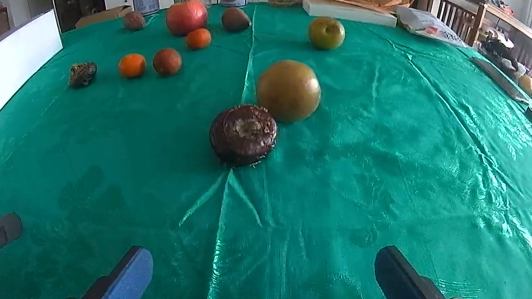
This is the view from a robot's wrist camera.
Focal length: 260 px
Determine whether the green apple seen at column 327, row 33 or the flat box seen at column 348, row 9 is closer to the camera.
green apple
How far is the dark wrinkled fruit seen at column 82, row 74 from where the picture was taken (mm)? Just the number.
249
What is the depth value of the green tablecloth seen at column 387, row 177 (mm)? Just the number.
166
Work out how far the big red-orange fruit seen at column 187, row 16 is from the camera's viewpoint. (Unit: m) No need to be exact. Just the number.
0.33
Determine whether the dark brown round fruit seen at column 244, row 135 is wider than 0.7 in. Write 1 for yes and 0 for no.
1
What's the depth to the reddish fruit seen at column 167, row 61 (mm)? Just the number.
248
